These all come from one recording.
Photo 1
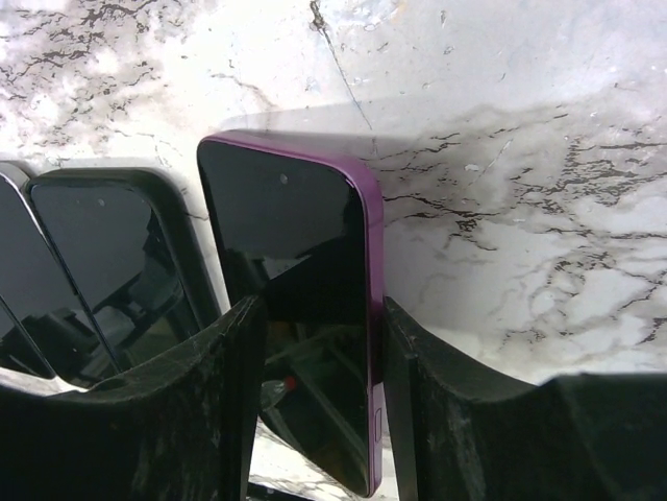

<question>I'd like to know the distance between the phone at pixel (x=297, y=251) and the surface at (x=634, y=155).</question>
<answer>Estimated: 9.6 centimeters.</answer>
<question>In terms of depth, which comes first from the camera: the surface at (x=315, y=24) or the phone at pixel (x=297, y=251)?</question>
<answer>The closer one is the surface at (x=315, y=24).</answer>
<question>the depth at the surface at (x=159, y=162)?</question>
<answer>Estimated at 15.3 centimeters.</answer>
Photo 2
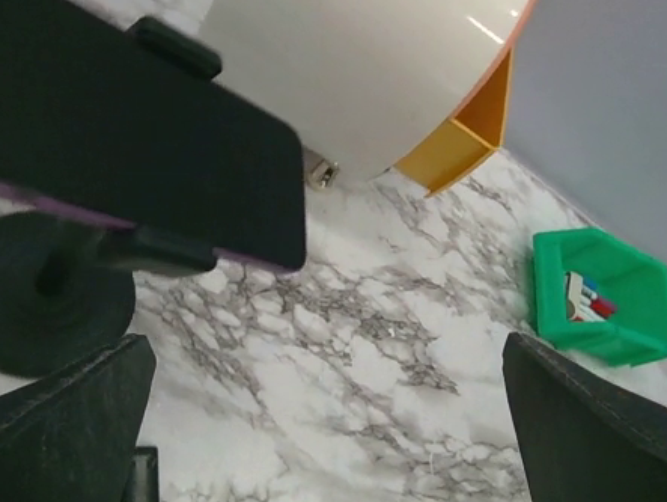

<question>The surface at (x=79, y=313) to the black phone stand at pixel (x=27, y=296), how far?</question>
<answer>Looks like 3.2 centimeters.</answer>
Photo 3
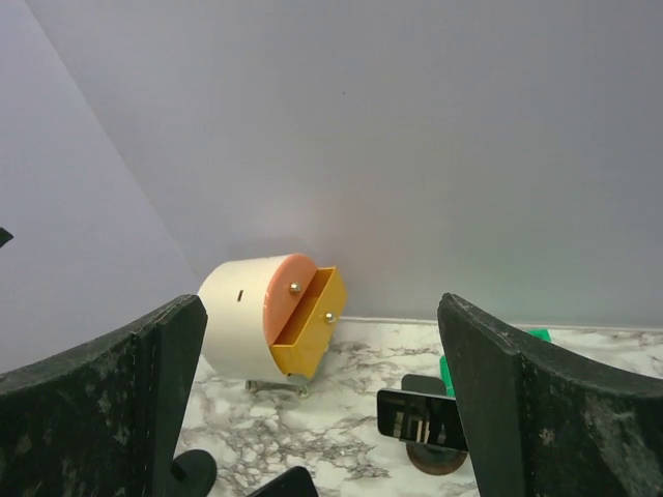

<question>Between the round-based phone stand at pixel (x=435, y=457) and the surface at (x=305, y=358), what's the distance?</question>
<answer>Estimated: 25.1 centimeters.</answer>
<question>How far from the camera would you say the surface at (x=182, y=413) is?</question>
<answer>12.8 centimeters or so.</answer>
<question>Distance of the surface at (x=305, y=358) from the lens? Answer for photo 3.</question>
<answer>It's 68.2 centimeters away.</answer>
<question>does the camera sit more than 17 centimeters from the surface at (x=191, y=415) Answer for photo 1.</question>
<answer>No.</answer>
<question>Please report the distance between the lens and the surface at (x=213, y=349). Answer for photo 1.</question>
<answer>I'd estimate 9.3 centimeters.</answer>
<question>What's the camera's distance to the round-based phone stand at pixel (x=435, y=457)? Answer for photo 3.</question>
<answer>Depth: 60.7 centimeters.</answer>
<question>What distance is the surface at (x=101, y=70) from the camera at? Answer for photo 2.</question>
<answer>About 19.6 centimeters from the camera.</answer>
